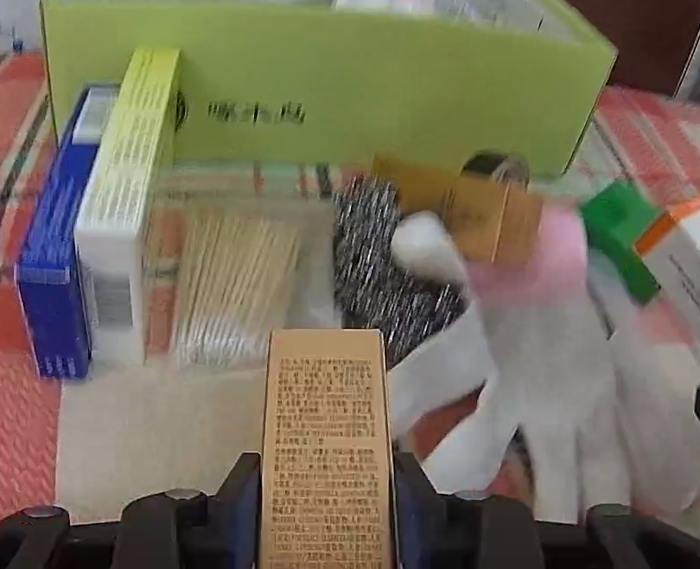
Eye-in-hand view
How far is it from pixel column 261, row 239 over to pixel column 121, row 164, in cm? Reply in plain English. ~7.8 centimeters
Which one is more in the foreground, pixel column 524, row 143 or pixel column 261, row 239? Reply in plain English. Closer: pixel column 261, row 239
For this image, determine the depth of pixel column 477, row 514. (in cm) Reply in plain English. Around 9.9 centimeters.
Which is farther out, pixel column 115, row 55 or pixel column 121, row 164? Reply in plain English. Pixel column 115, row 55 is deeper.
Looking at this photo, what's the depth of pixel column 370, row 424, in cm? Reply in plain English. Maybe 14.4 centimeters.
